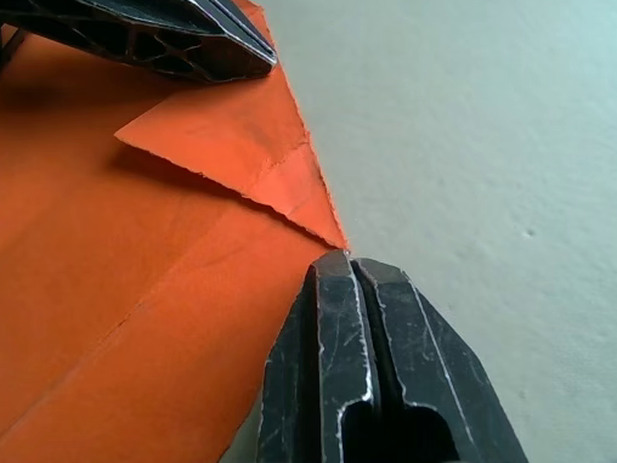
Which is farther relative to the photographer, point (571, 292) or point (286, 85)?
point (286, 85)

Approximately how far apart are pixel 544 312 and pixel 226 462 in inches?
2.75

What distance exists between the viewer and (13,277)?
110mm

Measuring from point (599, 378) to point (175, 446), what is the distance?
0.268ft

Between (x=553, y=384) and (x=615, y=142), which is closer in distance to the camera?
(x=553, y=384)

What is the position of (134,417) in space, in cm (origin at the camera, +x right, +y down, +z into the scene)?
(-3.3, 3.5, 9.2)

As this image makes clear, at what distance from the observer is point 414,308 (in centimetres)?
7.4

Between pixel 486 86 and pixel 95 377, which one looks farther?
pixel 486 86

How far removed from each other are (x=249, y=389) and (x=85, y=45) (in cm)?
10.0

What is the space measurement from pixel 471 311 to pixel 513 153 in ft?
0.157

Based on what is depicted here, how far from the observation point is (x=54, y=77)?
145 mm

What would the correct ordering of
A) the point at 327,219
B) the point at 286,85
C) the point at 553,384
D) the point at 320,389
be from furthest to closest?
the point at 286,85 > the point at 327,219 > the point at 553,384 > the point at 320,389

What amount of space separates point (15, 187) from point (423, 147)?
0.108 metres

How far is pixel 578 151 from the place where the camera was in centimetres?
12.2

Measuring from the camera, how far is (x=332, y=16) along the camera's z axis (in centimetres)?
15.9

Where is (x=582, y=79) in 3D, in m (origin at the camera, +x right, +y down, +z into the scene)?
(0.081, -0.045, 0.136)

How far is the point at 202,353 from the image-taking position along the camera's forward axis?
0.098 m

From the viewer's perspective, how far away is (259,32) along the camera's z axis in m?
0.141

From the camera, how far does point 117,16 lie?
0.117 metres

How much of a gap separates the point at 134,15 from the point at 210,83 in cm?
3.0

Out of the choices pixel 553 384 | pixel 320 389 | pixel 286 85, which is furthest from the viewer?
pixel 286 85

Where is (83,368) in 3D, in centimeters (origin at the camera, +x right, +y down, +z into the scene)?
(-4.5, 2.8, 9.7)

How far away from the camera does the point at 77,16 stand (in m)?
0.118
